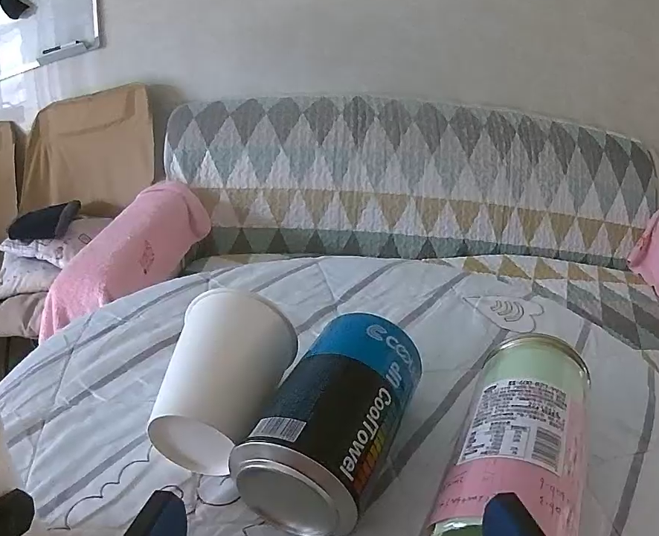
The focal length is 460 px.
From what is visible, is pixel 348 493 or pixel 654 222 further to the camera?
pixel 654 222

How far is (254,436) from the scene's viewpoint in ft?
0.575

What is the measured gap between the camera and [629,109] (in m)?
1.314

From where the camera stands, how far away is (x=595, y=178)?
1.244m

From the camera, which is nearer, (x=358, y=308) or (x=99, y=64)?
(x=358, y=308)

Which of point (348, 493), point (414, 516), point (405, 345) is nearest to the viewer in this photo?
point (348, 493)

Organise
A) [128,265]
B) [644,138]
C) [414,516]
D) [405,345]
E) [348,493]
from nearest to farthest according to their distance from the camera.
1. [348,493]
2. [414,516]
3. [405,345]
4. [128,265]
5. [644,138]

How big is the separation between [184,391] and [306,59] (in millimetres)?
1295

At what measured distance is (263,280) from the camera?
1.327ft

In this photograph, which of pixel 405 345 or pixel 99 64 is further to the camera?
pixel 99 64

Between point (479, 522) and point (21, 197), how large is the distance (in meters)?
1.726

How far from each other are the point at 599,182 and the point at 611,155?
0.118 m

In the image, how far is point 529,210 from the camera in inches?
49.85

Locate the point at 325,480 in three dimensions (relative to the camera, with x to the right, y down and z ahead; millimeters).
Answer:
(-2, 81, 162)

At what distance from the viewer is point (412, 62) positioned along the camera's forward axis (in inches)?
51.02

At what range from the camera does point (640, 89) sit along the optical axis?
1.275m

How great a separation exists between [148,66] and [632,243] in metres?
1.628

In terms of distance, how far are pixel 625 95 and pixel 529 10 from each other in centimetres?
45.3

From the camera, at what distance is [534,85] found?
1.305m

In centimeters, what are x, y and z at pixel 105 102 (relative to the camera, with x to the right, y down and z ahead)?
(-70.1, -57.2, 129.2)

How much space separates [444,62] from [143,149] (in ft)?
3.072

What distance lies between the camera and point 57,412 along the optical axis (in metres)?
0.253

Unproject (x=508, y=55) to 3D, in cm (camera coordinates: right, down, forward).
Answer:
(54.4, -70.3, 126.8)
